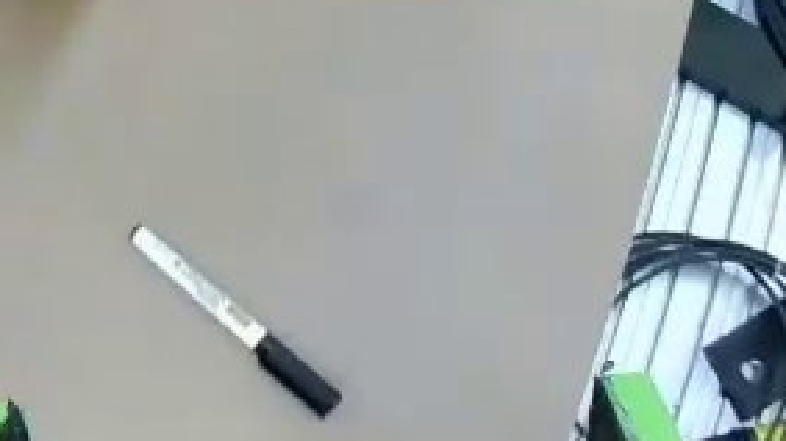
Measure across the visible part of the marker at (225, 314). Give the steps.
Physical span ~ 13.5 cm
Edge pixels: (132, 234), (331, 406)
Span in the image = sqrt((331 - 132)**2 + (406 - 234)**2) = 263 px
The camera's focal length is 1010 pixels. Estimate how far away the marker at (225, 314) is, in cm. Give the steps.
Depth = focal length * physical span / span in the image = 1010 * 13.5 / 263 = 51.8 cm
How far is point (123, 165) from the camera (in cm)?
53.3
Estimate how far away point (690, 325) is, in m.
0.626
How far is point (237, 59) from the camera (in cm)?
54.9
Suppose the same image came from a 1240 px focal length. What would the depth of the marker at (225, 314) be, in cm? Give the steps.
Depth = focal length * physical span / span in the image = 1240 * 13.5 / 263 = 63.7 cm
